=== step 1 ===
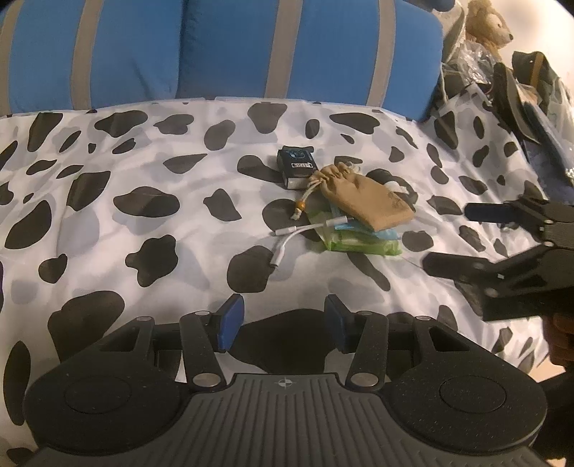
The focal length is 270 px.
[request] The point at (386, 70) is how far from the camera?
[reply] around 46.9 centimeters
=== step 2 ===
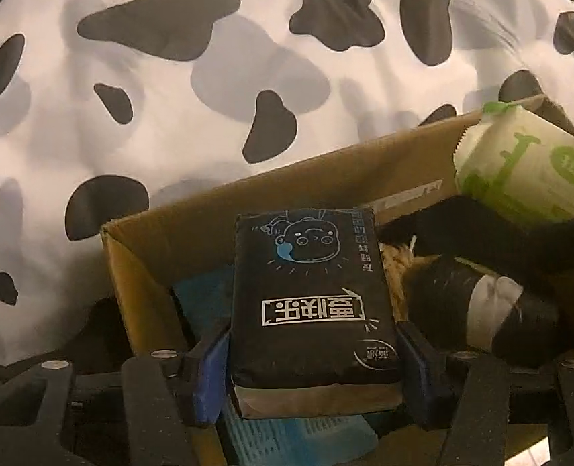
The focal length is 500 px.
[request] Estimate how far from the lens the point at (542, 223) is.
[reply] around 17.1 centimeters
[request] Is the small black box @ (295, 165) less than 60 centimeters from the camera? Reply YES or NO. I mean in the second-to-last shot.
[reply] YES
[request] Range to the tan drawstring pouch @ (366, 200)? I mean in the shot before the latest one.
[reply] around 30.2 centimeters
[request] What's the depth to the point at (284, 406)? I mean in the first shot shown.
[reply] around 5.3 centimeters
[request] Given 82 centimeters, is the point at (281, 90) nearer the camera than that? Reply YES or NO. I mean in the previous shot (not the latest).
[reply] YES
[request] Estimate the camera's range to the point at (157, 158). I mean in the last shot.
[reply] around 27.1 centimeters
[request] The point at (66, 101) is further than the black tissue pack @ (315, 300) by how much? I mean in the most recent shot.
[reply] around 12.8 centimeters
